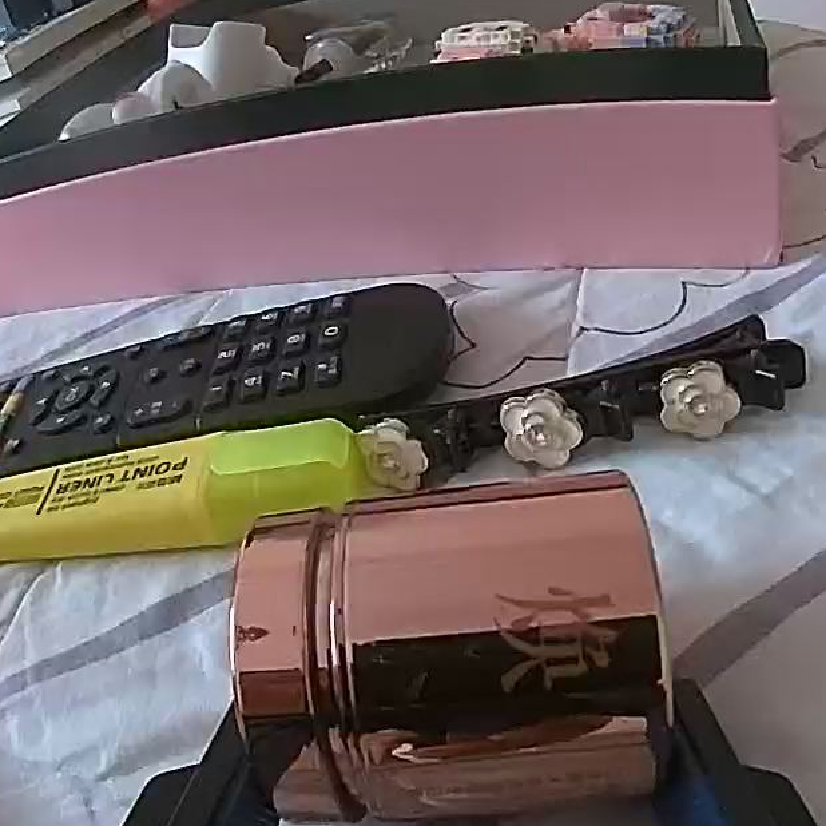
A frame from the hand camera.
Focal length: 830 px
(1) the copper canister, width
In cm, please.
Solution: 5.0
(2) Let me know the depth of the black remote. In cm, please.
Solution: 18.1
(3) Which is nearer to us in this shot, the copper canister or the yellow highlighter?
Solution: copper canister
